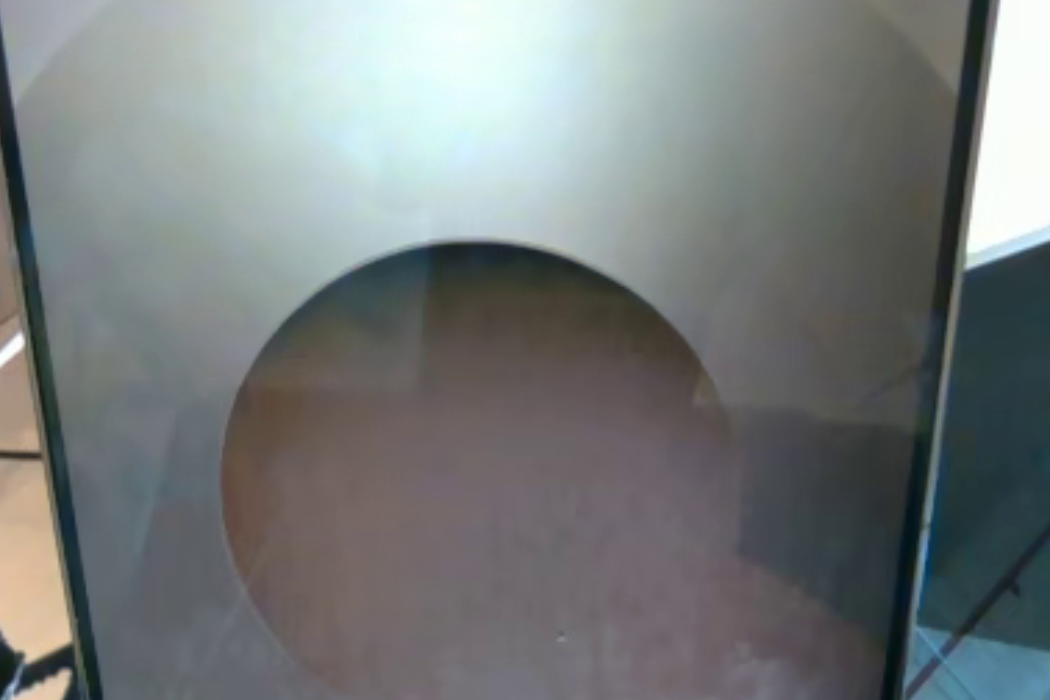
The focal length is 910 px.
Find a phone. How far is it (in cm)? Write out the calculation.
Pixel: (490, 220)
Opposite edges: (48, 452), (931, 452)
Span in pixels = 931 - 48 = 883 px
Real span ≈ 7.9 cm
Depth = focal length * real span / span in pixels = 910 * 7.9 / 883 = 8.1 cm
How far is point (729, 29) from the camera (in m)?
0.070
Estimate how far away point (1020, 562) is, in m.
2.980
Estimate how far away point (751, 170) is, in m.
0.073
